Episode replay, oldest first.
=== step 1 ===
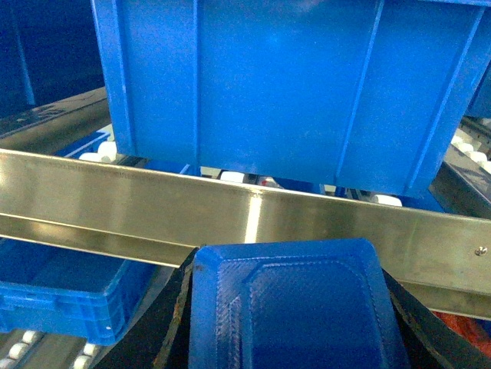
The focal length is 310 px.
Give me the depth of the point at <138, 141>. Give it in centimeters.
31.3cm
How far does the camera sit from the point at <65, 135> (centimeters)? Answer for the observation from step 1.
38.3cm
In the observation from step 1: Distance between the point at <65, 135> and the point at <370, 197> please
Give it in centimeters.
36.8cm
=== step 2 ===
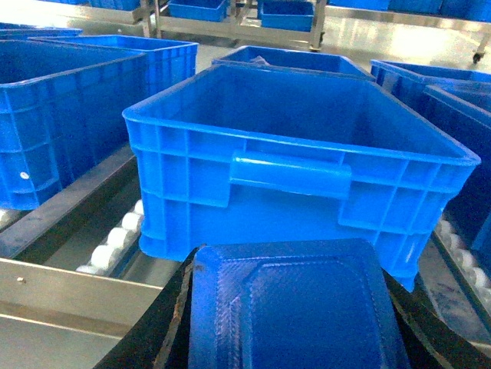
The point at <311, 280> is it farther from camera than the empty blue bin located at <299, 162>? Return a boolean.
false
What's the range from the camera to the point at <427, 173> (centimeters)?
26.2cm
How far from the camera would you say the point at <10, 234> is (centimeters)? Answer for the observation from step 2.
34.3cm
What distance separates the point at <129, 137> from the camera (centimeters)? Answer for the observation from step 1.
30.9cm
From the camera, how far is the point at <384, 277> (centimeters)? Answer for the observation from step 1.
7.8cm
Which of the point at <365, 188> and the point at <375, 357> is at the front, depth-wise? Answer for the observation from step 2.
the point at <375, 357>
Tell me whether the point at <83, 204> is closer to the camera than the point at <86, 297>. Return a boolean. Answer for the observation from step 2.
false
